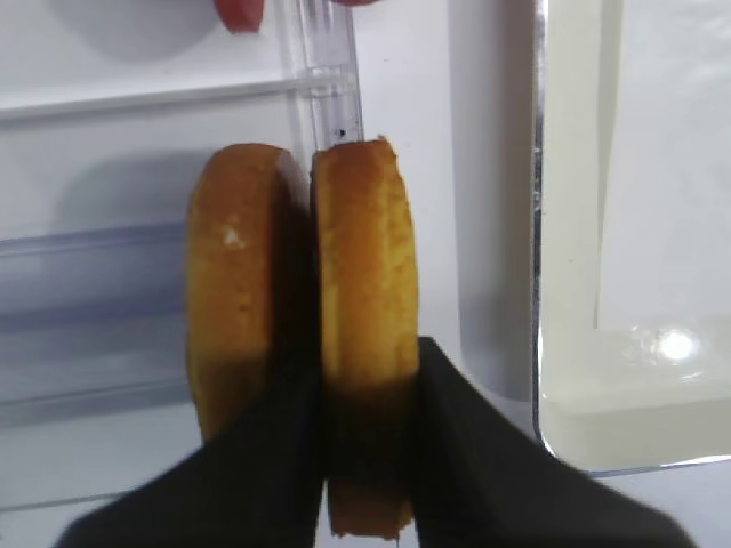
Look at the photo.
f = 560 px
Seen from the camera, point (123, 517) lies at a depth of 5.6cm.
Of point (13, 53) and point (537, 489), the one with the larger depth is point (13, 53).
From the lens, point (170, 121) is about 19.0cm away.
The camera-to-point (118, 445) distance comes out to 23.2cm.
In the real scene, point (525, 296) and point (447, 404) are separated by 14.4cm, point to point.
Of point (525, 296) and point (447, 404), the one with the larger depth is point (525, 296).
